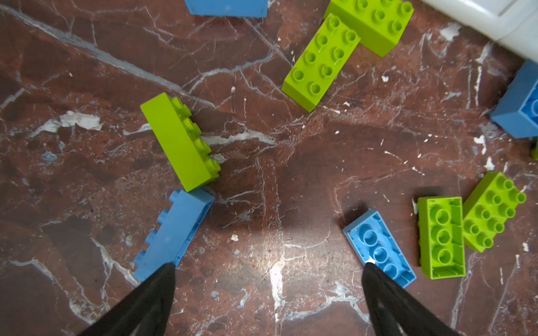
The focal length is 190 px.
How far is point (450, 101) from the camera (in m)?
0.176
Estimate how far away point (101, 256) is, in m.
0.156
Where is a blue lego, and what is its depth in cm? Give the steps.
Location: (368, 236)
Opposite edges: (362, 263), (396, 242)
Apparent span = √((396 - 362)² + (263 - 242)²) = 40 px
Real span ≈ 3.3 cm
Distance = focal length × real span / apparent span = 190 × 3.3 / 40 = 15.7 cm
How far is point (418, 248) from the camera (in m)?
0.174
